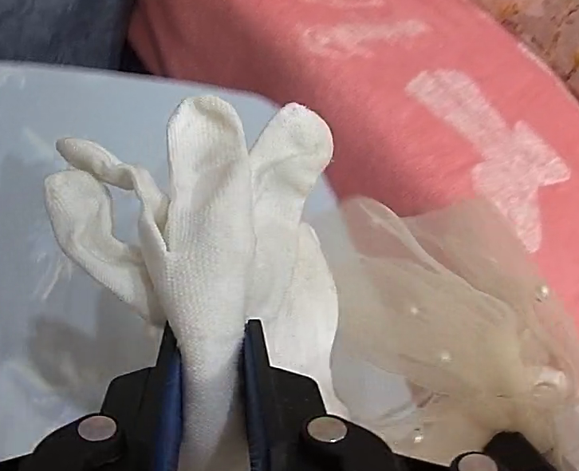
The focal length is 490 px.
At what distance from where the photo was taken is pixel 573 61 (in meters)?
0.860

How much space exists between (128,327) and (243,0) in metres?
0.376

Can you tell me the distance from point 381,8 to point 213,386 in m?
0.629

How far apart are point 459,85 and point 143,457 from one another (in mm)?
603

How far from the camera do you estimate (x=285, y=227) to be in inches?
5.62

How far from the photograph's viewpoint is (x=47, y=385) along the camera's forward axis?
0.220 meters

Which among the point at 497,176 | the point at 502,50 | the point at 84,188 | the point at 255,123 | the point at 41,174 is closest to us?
the point at 84,188

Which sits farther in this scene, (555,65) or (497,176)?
(555,65)

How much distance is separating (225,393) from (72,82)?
318 millimetres

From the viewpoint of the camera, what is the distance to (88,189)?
139mm

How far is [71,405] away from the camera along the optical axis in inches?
8.69

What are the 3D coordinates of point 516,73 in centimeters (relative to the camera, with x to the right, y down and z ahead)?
(39.5, -26.5, 74.3)

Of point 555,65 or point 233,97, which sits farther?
point 555,65

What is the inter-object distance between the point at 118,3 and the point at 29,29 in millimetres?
140

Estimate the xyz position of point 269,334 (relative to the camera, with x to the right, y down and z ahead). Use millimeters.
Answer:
(-5, 27, 132)

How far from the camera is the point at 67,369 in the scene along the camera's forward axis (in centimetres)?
23.0

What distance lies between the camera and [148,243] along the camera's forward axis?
0.120m

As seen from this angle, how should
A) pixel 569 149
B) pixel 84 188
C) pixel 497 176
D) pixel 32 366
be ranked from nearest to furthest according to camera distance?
1. pixel 84 188
2. pixel 32 366
3. pixel 497 176
4. pixel 569 149

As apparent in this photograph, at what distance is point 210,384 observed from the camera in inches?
4.28

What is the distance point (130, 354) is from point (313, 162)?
0.166m

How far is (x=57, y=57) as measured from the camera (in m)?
0.599

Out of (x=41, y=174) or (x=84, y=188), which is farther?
(x=41, y=174)

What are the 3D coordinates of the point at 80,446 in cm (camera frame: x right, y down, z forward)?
(-3.3, 3.5, 6.9)
